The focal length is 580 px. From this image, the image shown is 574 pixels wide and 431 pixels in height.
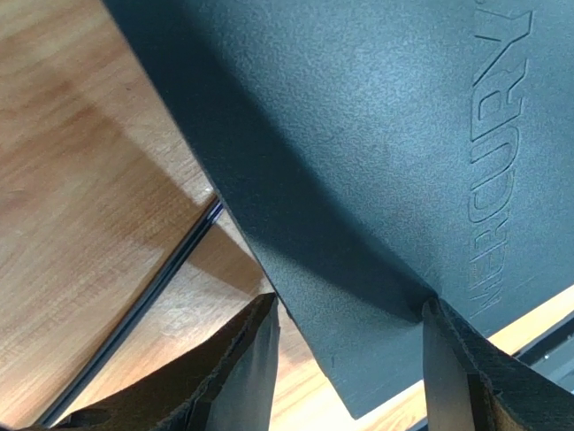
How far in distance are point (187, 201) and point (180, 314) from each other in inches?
1.48

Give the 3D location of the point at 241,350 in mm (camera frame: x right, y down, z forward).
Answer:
(-8, 24, 103)

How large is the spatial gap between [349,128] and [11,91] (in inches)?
1.97

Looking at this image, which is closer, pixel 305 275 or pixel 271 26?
pixel 271 26

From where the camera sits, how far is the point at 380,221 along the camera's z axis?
110 millimetres

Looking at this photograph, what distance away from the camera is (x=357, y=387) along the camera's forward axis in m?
0.159

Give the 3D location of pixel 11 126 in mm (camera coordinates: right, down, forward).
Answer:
(-41, -13, 93)

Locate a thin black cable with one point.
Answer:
[136, 318]

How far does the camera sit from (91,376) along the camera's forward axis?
143mm

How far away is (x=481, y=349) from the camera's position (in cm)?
9.9

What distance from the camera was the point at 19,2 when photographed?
8.1 centimetres

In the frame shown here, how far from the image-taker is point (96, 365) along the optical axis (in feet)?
0.465

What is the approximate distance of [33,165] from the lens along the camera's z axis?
9.9 centimetres

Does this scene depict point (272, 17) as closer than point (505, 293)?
Yes

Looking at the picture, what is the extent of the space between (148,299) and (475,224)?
3.00 inches

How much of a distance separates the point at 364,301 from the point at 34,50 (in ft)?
0.262

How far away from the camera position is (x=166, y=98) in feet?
0.248

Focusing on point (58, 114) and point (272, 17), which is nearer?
point (272, 17)
